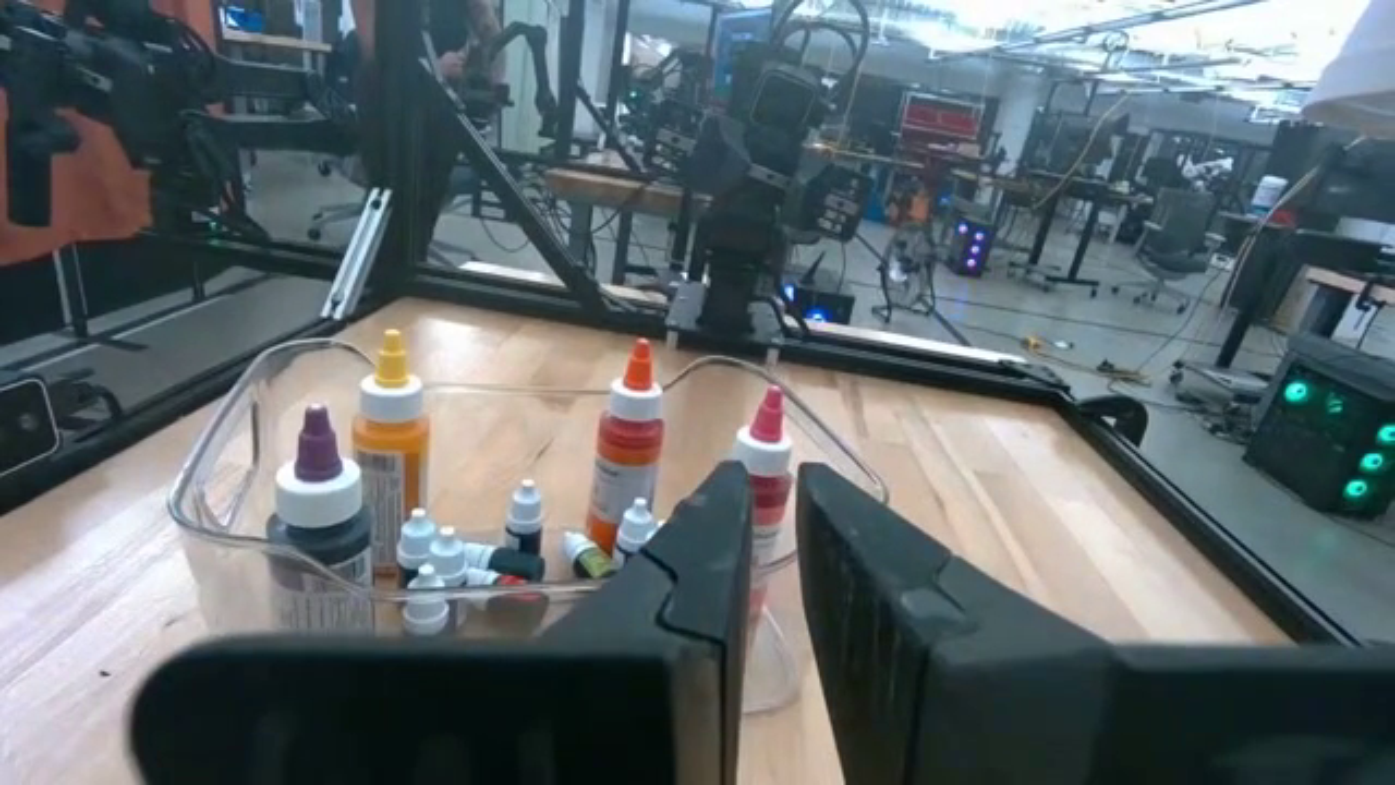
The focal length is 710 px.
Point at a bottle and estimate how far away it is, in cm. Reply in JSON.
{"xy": [389, 424], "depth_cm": 31.7}
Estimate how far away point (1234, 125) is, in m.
4.316
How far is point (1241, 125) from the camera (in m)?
4.299
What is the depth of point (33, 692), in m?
0.256
